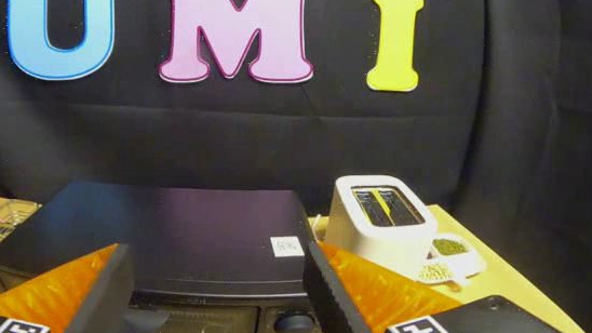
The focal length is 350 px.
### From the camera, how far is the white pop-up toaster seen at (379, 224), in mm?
Looks like 461 millimetres.

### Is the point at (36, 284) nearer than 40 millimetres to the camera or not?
no

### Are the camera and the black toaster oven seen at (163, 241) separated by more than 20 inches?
no

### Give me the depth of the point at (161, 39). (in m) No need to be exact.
About 0.67 metres from the camera.

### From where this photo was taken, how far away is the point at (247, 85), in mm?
Approximately 756 millimetres.

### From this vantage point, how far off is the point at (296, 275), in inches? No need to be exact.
12 inches.

